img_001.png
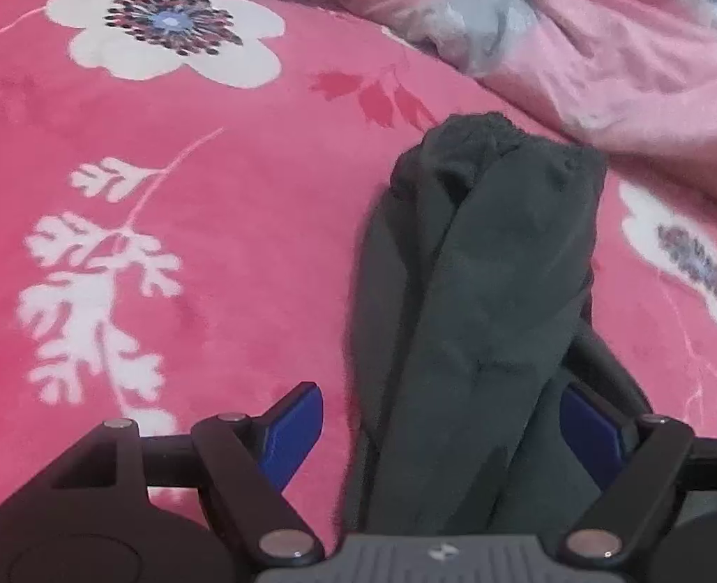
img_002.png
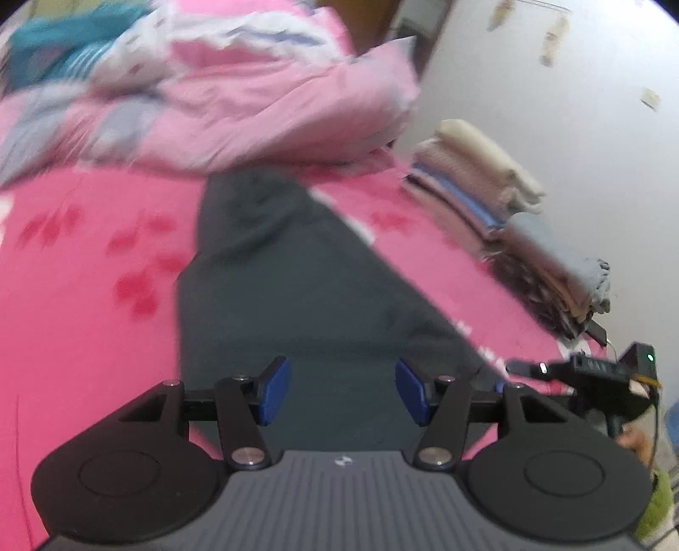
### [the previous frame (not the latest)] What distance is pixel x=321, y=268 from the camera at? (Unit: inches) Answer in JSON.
{"result_in": 10.4}

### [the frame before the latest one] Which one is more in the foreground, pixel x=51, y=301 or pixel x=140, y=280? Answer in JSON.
{"result": "pixel x=51, y=301"}

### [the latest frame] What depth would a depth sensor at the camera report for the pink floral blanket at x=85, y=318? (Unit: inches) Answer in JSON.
{"result_in": 9.4}

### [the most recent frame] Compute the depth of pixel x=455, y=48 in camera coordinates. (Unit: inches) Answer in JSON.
{"result_in": 58.7}

